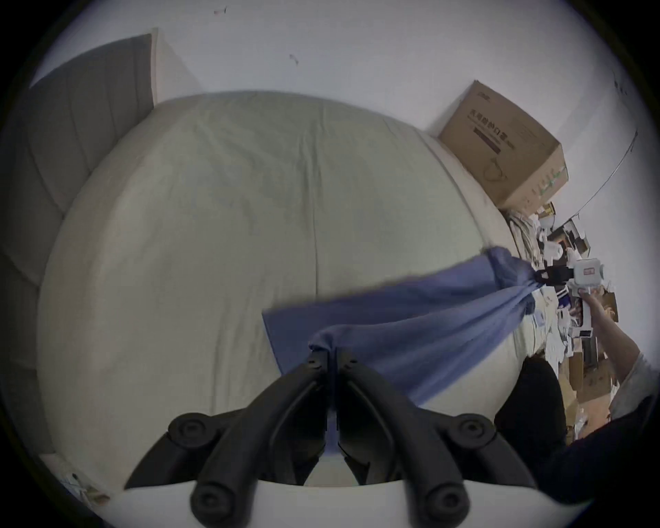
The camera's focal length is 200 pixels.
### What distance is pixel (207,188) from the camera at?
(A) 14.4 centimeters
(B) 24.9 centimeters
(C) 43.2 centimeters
B

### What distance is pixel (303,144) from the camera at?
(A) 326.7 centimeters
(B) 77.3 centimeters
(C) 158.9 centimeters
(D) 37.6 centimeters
D

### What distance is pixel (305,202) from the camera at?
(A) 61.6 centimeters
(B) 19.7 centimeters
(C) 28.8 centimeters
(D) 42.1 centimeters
C

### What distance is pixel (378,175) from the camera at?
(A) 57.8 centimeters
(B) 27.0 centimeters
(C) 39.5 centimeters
C

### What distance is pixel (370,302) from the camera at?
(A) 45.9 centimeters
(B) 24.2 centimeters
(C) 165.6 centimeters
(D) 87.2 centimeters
B

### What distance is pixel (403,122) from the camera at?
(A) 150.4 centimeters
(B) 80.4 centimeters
B

